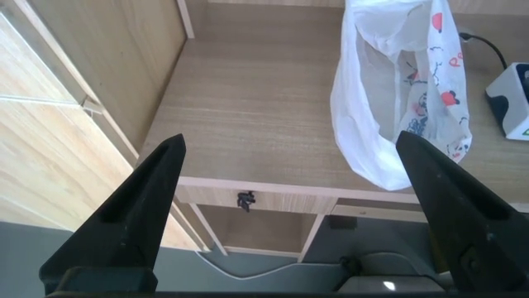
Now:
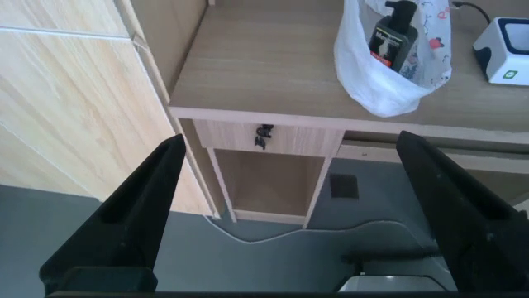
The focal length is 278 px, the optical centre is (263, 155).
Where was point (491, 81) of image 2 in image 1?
[508, 137]
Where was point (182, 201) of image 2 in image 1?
[167, 239]
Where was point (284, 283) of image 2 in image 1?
out of view
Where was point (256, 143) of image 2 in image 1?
[239, 205]
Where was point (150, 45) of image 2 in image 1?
[109, 106]
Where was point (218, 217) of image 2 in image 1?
[208, 250]
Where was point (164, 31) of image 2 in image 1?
[129, 83]
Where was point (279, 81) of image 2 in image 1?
[265, 138]
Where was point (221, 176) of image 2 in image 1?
[205, 222]
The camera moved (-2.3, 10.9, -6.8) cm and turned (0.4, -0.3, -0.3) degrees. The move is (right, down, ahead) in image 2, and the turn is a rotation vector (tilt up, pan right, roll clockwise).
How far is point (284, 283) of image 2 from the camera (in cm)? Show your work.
Match in image 1: out of view, so can't triangulate
Depth ≈ 95.4 cm
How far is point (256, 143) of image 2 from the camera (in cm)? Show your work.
Match in image 1: (239, 205)
Lens distortion: small
Without the rotation = (239, 205) rotated by (-0.4, 0.3, 0.3) degrees = (240, 207)
Parallax in y = 207 - 143 = 64 px
Pixels from centre = 207 - 155 = 52 px
Depth = (focal length * move down - pixels from centre * move ahead) / parallax = (278 * 10.9 - 52 * (-6.8)) / 64 = (3030.2 - (-353.6)) / 64 = 3383.8 / 64 = 52.9 cm
